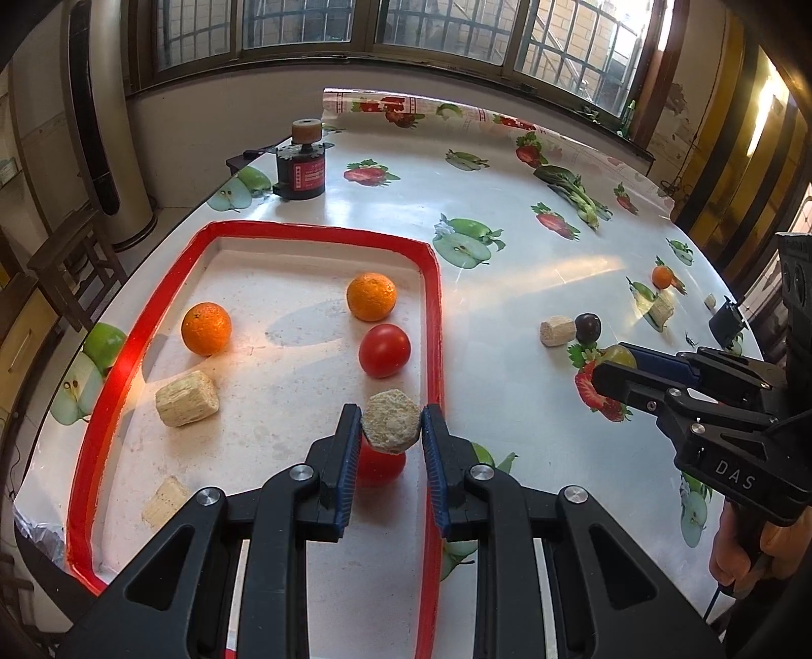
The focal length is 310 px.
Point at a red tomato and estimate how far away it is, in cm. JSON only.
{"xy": [384, 351], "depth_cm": 18.5}
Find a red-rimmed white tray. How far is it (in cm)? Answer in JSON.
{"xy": [285, 371], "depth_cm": 19.4}
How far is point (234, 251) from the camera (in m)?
0.26
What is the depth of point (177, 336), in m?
0.20
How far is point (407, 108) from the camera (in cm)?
42.9
